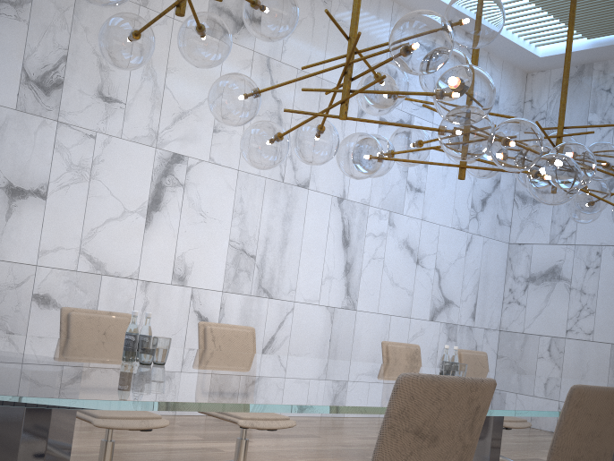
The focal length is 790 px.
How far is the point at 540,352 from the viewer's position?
10.9m

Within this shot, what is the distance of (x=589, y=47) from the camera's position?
10.6m

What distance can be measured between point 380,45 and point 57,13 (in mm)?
3746

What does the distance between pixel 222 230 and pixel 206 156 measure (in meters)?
0.76

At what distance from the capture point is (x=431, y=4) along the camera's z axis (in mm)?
9709

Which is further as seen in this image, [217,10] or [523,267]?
[523,267]

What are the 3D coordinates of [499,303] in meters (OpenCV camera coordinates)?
(2.73, 1.03, 11.36)

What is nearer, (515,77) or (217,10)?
(217,10)

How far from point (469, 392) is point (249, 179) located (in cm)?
591

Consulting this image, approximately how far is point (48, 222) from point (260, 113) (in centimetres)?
262

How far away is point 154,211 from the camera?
24.3 feet

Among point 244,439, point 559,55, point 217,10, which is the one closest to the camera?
point 244,439

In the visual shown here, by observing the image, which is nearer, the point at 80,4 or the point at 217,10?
the point at 80,4

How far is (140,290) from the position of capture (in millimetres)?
7321

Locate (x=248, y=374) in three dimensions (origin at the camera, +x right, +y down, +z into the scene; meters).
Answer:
(-0.25, 0.63, 3.42)

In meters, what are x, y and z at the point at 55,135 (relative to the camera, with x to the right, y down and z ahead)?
(-2.15, -0.81, 6.74)

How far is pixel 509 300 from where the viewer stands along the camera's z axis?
11330mm

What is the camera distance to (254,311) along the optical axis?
827 cm

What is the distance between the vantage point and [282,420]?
5014 millimetres

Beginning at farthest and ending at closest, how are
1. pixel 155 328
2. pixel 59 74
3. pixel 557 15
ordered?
pixel 557 15
pixel 155 328
pixel 59 74

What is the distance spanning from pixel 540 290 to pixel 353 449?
16.6 feet

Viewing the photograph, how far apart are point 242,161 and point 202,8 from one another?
1.54 metres

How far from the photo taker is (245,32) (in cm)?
816
